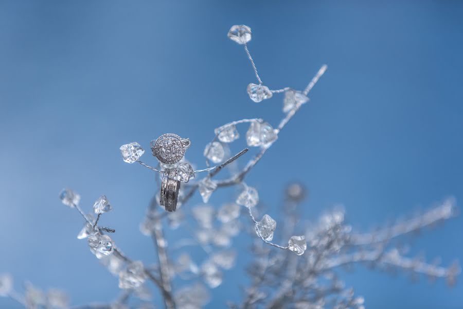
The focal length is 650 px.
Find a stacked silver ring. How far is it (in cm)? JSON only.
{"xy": [170, 190], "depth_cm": 20.1}
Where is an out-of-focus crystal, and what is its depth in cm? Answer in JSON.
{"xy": [132, 275], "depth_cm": 22.0}
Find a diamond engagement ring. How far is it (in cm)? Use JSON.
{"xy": [169, 148], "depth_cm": 20.2}
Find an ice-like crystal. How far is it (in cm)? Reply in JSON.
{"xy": [261, 134], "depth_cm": 20.0}
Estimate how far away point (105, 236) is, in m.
0.200
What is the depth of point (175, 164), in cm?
20.5
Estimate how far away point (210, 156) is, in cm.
21.7
